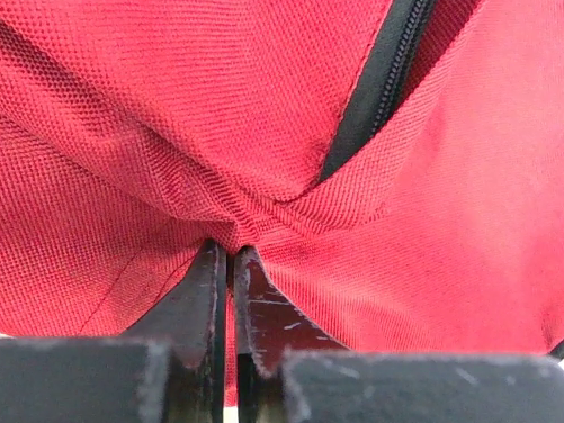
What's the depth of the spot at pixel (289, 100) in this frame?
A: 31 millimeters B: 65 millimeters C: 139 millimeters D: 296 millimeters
C: 139 millimeters
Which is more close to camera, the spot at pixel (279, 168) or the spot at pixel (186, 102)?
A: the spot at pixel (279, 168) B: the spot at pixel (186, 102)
B: the spot at pixel (186, 102)
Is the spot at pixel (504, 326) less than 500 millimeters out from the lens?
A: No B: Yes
B: Yes
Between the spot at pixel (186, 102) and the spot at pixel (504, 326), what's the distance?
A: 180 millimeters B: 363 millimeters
A: 180 millimeters
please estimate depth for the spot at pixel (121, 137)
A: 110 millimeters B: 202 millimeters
A: 110 millimeters
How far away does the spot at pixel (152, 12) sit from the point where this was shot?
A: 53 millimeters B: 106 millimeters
B: 106 millimeters
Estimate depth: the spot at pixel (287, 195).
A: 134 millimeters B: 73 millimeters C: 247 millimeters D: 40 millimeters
A: 134 millimeters
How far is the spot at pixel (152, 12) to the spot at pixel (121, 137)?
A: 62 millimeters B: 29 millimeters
B: 29 millimeters
